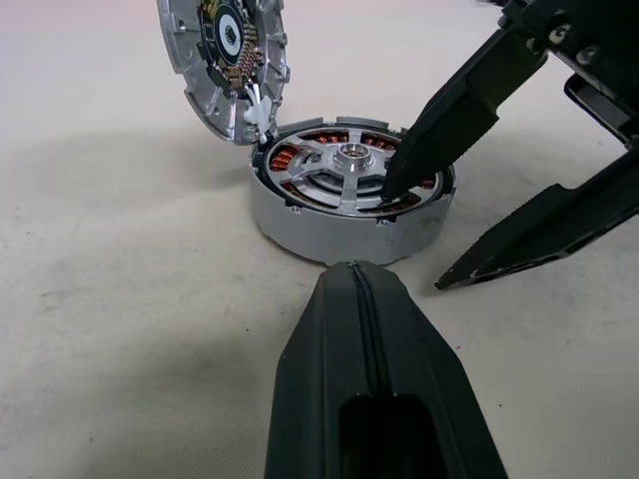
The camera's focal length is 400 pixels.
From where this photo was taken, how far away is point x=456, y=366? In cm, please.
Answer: From where the picture was taken, point x=456, y=366 is about 6.6 centimetres away.
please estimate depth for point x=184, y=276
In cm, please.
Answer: Point x=184, y=276 sits 15.3 centimetres from the camera.
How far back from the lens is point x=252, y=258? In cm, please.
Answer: Relative to the camera, point x=252, y=258 sits at a depth of 16.3 centimetres.
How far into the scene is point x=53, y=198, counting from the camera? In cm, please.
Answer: Relative to the camera, point x=53, y=198 sits at a depth of 18.6 centimetres.
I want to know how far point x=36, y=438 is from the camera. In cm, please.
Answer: Point x=36, y=438 sits 10.5 centimetres from the camera.
